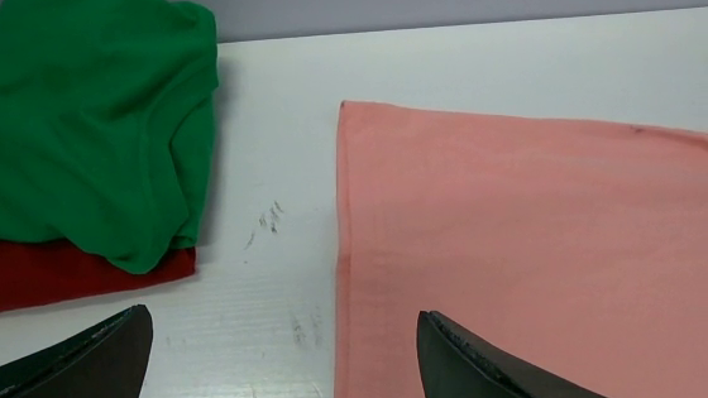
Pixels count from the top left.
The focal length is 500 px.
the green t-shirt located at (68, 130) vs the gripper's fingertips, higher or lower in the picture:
higher
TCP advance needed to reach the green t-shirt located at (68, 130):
17.9 cm
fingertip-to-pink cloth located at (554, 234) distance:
27.9 cm
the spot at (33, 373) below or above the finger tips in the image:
below
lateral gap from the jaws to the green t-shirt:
14.5 cm left
